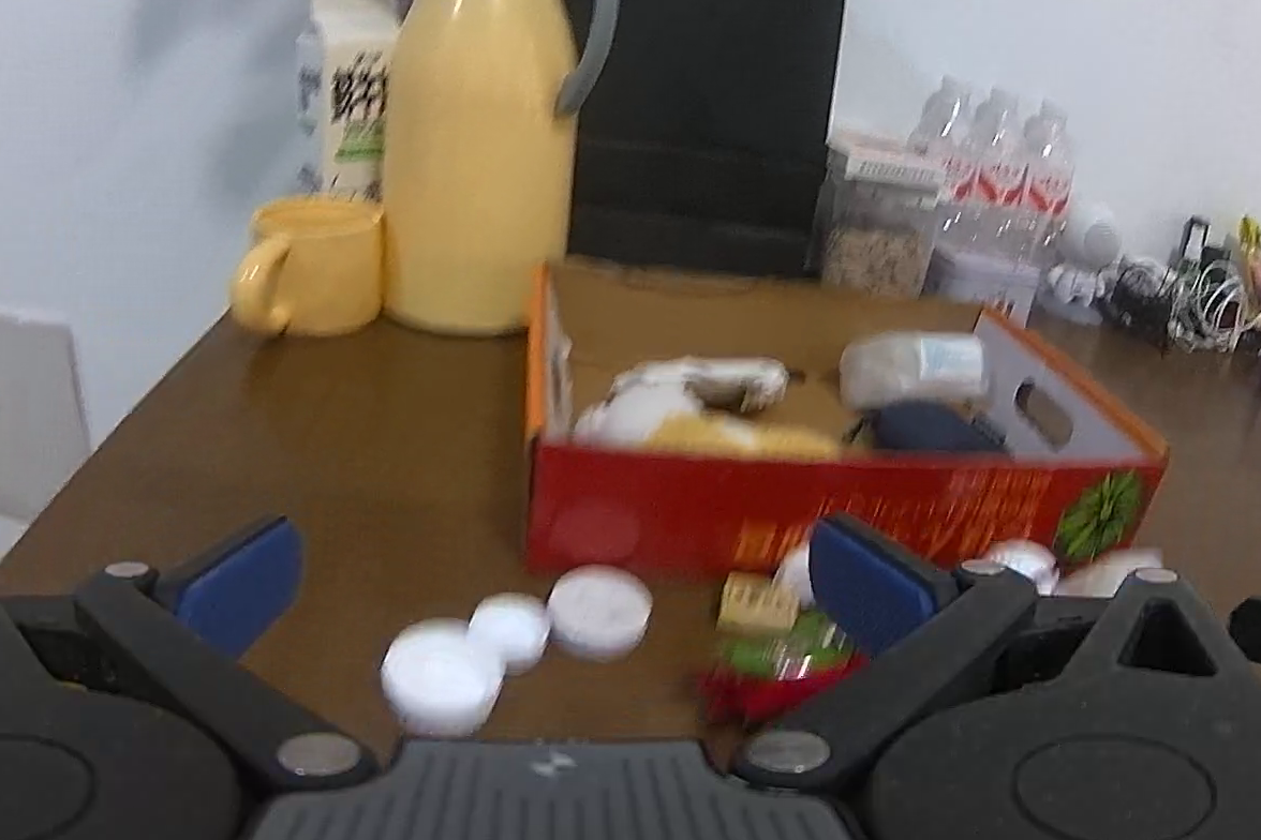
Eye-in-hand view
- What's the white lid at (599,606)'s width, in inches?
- Around 1.6 inches across.
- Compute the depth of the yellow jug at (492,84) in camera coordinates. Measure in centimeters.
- Roughly 51.2 centimeters.
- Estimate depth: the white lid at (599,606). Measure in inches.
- 12.1 inches, roughly.
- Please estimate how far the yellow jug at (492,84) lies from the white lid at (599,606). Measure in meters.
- Looks like 0.345 meters.
